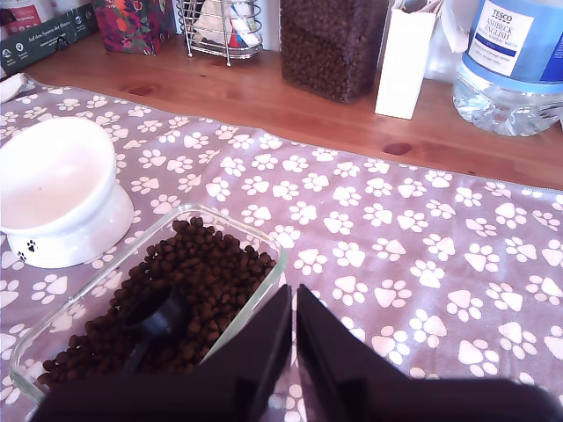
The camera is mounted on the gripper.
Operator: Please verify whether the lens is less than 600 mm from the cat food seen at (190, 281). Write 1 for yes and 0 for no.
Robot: 1
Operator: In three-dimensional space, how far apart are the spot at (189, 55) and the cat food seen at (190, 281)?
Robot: Close to 540 mm.
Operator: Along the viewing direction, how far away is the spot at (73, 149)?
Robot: About 410 mm from the camera.
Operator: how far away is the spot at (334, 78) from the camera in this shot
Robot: Estimated at 595 mm.
